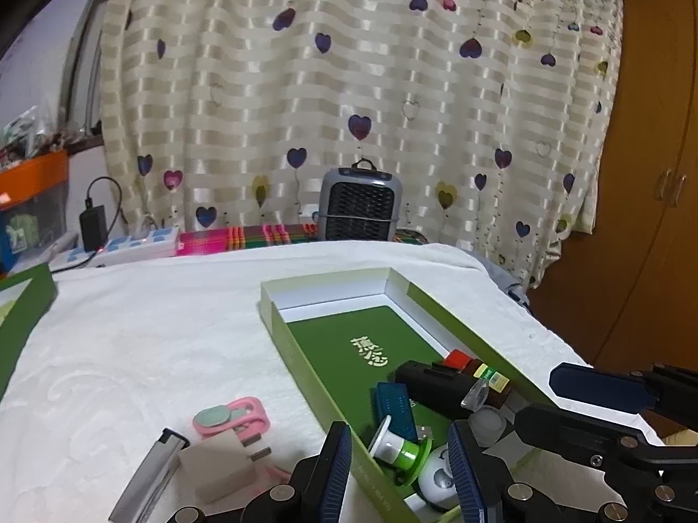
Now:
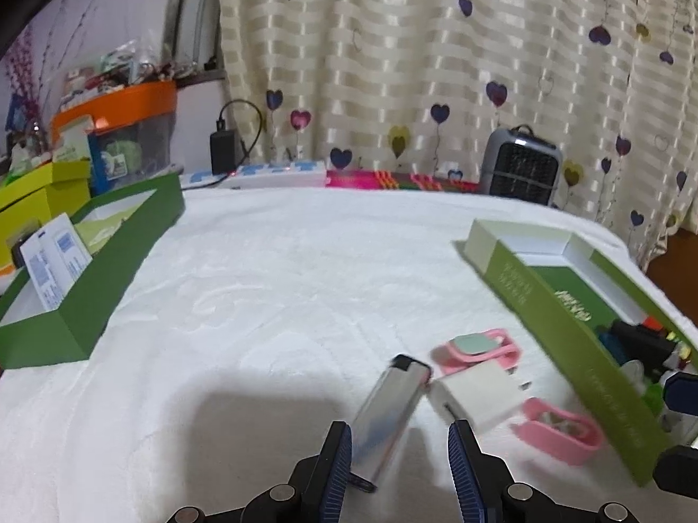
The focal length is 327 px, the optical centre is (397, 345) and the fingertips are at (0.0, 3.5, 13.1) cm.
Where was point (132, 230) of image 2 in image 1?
[13, 321]
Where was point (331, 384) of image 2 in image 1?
[121, 457]
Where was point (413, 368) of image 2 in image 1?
[170, 441]
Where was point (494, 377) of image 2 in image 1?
[227, 448]
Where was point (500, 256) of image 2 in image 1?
[274, 317]
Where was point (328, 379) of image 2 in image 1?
[120, 452]
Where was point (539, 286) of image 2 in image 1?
[295, 347]
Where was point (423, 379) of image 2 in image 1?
[177, 451]
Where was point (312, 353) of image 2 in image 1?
[114, 430]
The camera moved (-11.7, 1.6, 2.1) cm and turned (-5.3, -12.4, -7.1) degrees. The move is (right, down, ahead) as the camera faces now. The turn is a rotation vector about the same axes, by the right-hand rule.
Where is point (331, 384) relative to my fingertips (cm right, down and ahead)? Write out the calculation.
Match in image 1: (121, 457)
Lens distortion: too large to triangulate
Depth by eye: about 16.7 cm
Right of the camera = (x - centre x) * depth / focal length = (331 - 397) * 16.7 / 327 = -3.4 cm
Down from the camera = (y - centre y) * depth / focal length = (384 - 345) * 16.7 / 327 = 2.0 cm
Offset = (right, down, depth) - fingertips = (-3.4, 2.0, 16.7) - (0.0, 3.5, 13.1) = (-3.4, -1.5, 3.6) cm
Is that point where the fingertips would close? no
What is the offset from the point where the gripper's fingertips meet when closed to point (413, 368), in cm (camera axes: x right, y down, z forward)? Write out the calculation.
Match in image 1: (170, 441)
Lens distortion: too large to triangulate
Depth by eye: about 17.3 cm
Right of the camera = (x - centre x) * depth / focal length = (413 - 397) * 17.3 / 327 = 0.8 cm
Down from the camera = (y - centre y) * depth / focal length = (368 - 345) * 17.3 / 327 = 1.2 cm
Offset = (right, down, depth) - fingertips = (0.8, 1.2, 17.3) - (0.0, 3.5, 13.1) = (0.8, -2.3, 4.2) cm
Is that point where the fingertips would close? no
